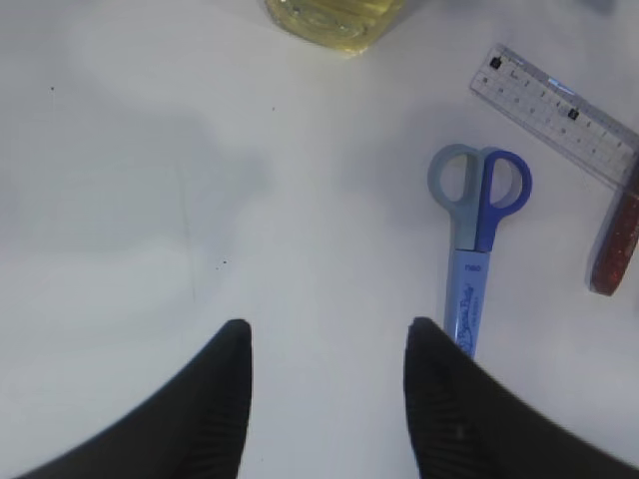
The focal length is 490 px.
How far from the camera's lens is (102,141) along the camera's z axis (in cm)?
23.5

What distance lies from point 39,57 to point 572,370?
31.9cm

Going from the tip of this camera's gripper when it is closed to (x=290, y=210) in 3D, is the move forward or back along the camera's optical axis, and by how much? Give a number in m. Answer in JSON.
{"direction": "forward", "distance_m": 0.129}

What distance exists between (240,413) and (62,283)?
0.551 feet

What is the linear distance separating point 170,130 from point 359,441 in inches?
7.36

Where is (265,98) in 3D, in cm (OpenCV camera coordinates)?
(-2.7, -6.3, 24.5)

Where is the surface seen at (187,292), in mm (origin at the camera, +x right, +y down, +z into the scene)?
(-66, 34, 244)

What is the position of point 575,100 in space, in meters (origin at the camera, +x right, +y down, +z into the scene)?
(0.139, -0.067, 0.269)

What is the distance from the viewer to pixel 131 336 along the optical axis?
0.241m

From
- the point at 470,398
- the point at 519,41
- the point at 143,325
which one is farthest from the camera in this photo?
the point at 519,41

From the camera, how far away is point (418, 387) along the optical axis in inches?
4.16

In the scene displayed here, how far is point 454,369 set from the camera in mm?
92

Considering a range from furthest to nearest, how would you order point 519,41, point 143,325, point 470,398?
point 519,41, point 143,325, point 470,398

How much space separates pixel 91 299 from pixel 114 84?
103mm

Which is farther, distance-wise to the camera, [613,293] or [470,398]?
[613,293]

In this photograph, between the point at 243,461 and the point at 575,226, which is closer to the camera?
the point at 243,461

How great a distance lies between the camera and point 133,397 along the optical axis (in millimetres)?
242

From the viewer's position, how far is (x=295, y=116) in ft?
0.814

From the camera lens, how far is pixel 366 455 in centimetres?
26.2

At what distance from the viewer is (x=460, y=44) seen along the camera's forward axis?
0.260 meters

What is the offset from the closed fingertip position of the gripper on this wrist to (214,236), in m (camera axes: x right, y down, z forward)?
(-0.055, -0.026, 0.124)

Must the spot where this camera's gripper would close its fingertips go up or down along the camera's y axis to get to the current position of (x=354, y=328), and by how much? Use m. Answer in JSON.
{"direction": "down", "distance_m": 0.023}

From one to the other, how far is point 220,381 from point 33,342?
0.188m

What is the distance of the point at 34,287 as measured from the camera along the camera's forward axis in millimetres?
233

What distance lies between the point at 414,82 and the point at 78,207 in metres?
0.178

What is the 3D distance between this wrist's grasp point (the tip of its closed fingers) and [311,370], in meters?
0.142

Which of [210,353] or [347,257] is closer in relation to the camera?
[210,353]
